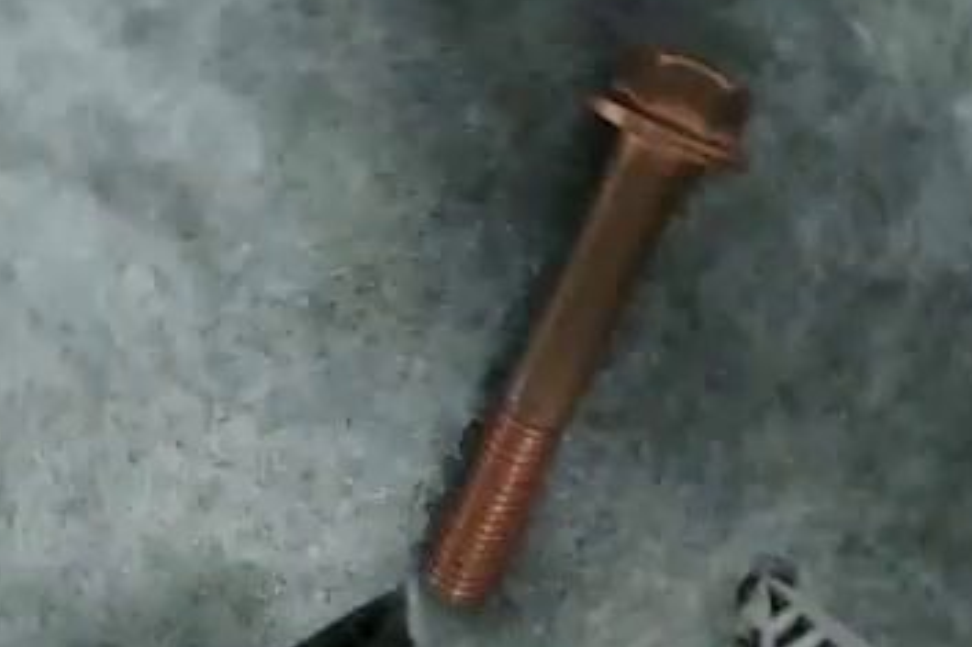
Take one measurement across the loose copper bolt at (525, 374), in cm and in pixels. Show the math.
Real size ≈ 7.4 cm
Edge pixels: (429, 542), (704, 65)
Size in the image = √((704 − 429)² + (542 − 65)²) = 551 px
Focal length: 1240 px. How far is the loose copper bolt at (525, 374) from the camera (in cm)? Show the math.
Depth = focal length × real size / size in the image = 1240 × 7.4 / 551 = 16.7 cm
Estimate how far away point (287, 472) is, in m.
0.18
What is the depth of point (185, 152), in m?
0.16
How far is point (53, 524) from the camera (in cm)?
18.2
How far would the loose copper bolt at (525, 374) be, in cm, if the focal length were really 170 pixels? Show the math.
Depth = focal length × real size / size in the image = 170 × 7.4 / 551 = 2.3 cm
